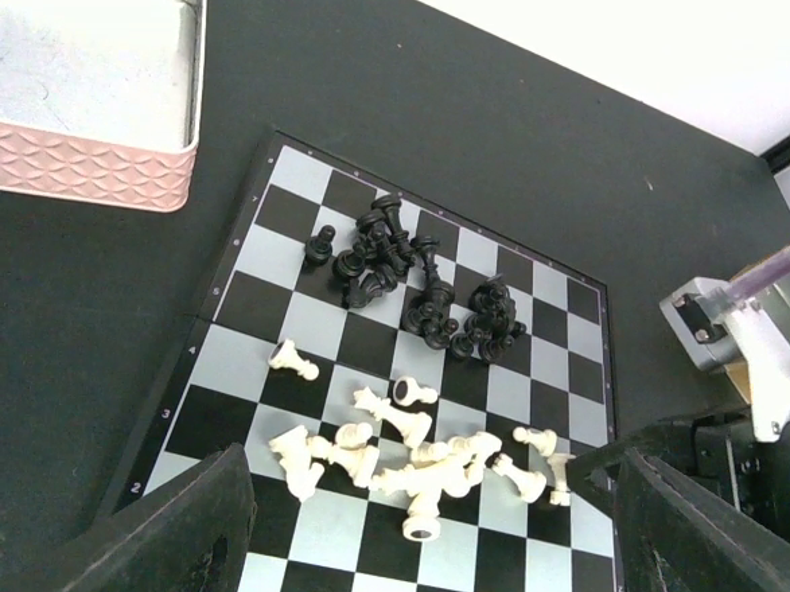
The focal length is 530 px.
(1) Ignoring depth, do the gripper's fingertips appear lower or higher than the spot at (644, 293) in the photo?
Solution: lower
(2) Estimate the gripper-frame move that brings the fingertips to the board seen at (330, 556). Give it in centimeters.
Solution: left 4.8 centimetres, down 13.3 centimetres and forward 8.9 centimetres
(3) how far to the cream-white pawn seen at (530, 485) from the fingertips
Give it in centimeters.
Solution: approximately 20.8 centimetres
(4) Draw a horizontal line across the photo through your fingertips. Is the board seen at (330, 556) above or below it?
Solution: below
